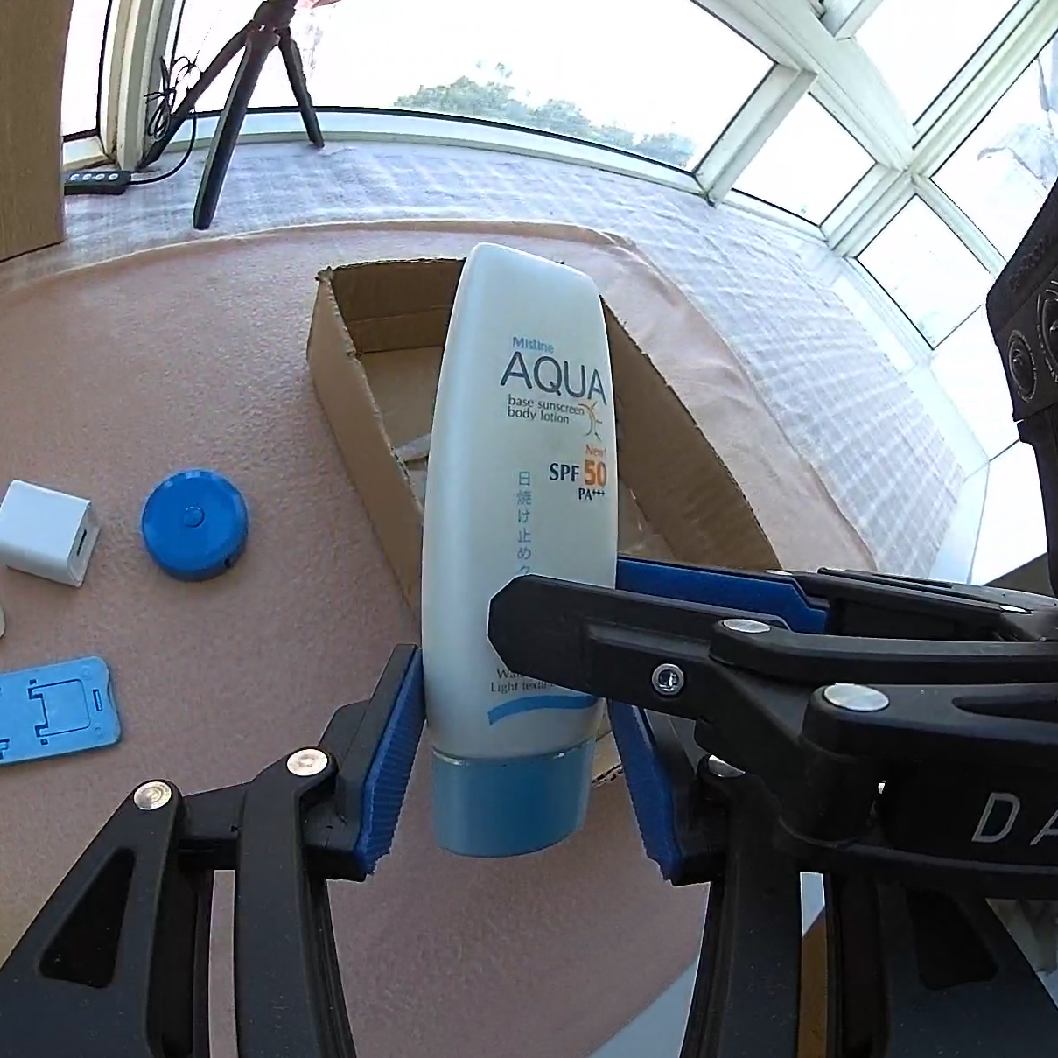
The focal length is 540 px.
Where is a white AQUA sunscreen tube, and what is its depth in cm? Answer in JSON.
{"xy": [518, 534], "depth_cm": 10.8}
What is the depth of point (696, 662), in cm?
7.1
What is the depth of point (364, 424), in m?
0.215
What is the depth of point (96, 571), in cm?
18.1
